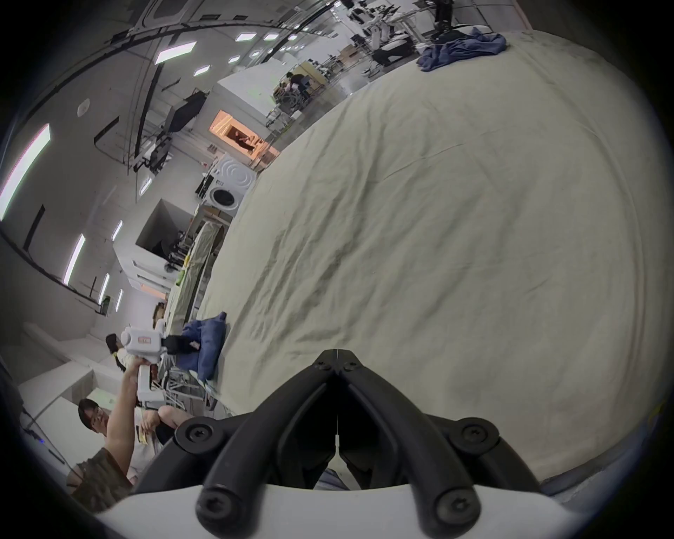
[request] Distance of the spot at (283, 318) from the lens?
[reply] 29.8 cm, roughly.
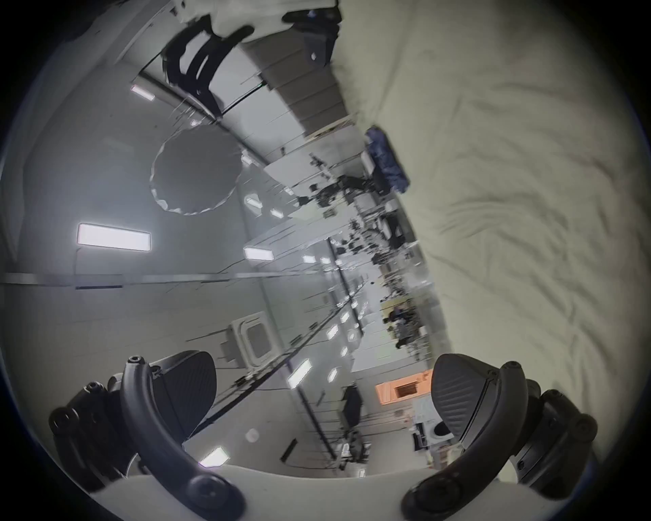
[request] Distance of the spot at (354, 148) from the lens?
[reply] 313.4 cm, roughly.
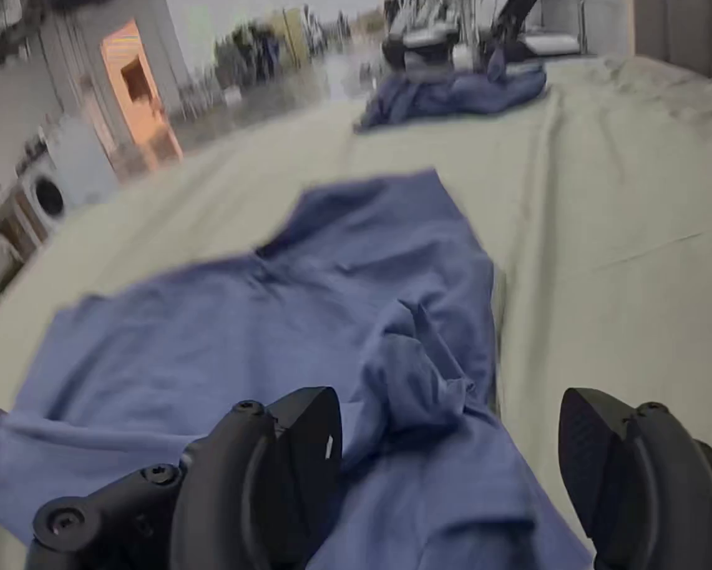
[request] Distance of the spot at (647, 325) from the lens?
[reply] 16.7 cm, roughly.
